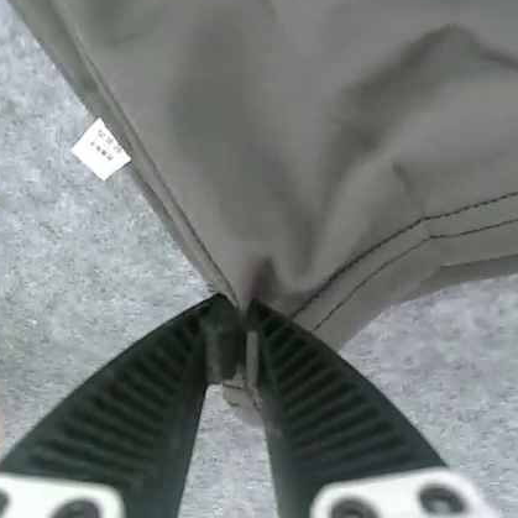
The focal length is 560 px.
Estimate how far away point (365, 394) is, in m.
0.098
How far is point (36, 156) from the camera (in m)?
0.186
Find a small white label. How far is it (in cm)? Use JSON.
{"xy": [99, 147], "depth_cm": 18.1}
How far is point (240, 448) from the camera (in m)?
0.244
